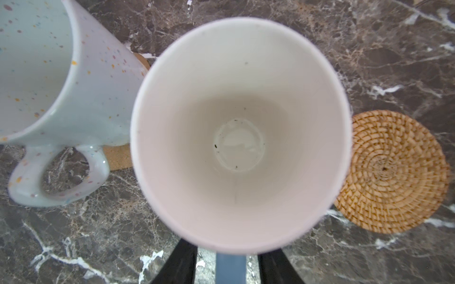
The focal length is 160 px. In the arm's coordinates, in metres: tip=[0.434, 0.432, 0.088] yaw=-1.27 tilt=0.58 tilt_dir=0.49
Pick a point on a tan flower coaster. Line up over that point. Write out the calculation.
Tan flower coaster: at (117, 154)
Where the gripper would land: (224, 233)
Error right in the image ≈ -0.126 m
Error up in the image ≈ 0.046 m
Image right, in the arm's axes = (cos(yaw), sin(yaw)) = (cos(-1.27), sin(-1.27)) = (0.296, -0.955)
Image up, in the arm's axes = (-sin(yaw), cos(yaw)) = (0.955, 0.296)
Move = error right × image right + error up × image up = -0.126 × (0.296, -0.955) + 0.046 × (0.955, 0.296) = (0.007, 0.134) m
Target = tip + move = (0.434, 0.432) + (0.007, 0.134) = (0.441, 0.566) m
Distance to move = √(0.007² + 0.134²) = 0.134 m
Lined up already (within 0.02 m)? 0.134 ≥ 0.02, so no
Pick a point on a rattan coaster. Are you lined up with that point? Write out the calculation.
Rattan coaster: at (394, 189)
Where the gripper would land: (224, 233)
Error right in the image ≈ 0.151 m
Error up in the image ≈ 0.013 m
Image right, in the arm's axes = (cos(yaw), sin(yaw)) = (cos(-1.27), sin(-1.27)) = (0.296, -0.955)
Image up, in the arm's axes = (-sin(yaw), cos(yaw)) = (0.955, 0.296)
Move = error right × image right + error up × image up = 0.151 × (0.296, -0.955) + 0.013 × (0.955, 0.296) = (0.057, -0.140) m
Target = tip + move = (0.434, 0.432) + (0.057, -0.140) = (0.491, 0.292) m
Distance to move = √(0.057² + (-0.140)²) = 0.151 m
Lined up (within 0.02 m)? 0.151 ≥ 0.02, so no
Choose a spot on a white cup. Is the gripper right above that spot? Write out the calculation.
White cup: at (71, 77)
Where the gripper would land: (224, 233)
Error right in the image ≈ -0.072 m
Error up in the image ≈ 0.080 m
Image right, in the arm's axes = (cos(yaw), sin(yaw)) = (cos(-1.27), sin(-1.27)) = (0.296, -0.955)
Image up, in the arm's axes = (-sin(yaw), cos(yaw)) = (0.955, 0.296)
Move = error right × image right + error up × image up = -0.072 × (0.296, -0.955) + 0.080 × (0.955, 0.296) = (0.055, 0.092) m
Target = tip + move = (0.434, 0.432) + (0.055, 0.092) = (0.489, 0.524) m
Distance to move = √(0.055² + 0.092²) = 0.107 m
Lined up (within 0.02 m)? 0.107 ≥ 0.02, so no
